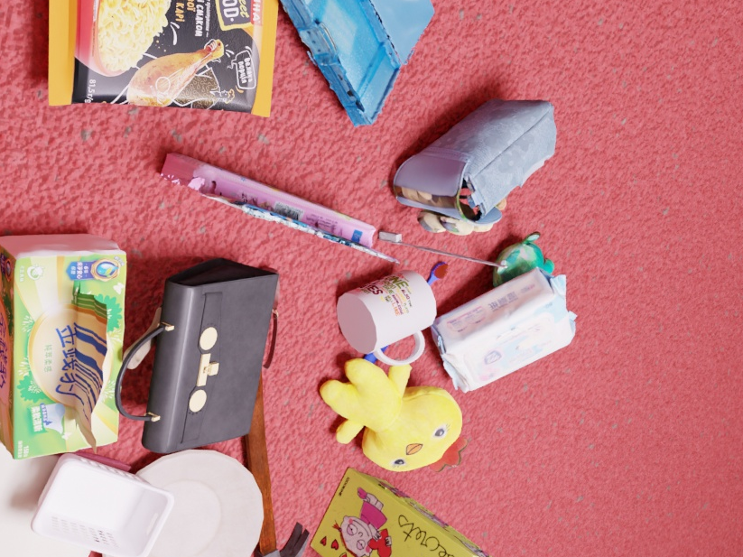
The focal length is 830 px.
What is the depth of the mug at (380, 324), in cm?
97.2
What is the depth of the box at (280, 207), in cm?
80.6
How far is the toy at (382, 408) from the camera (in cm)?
102.8
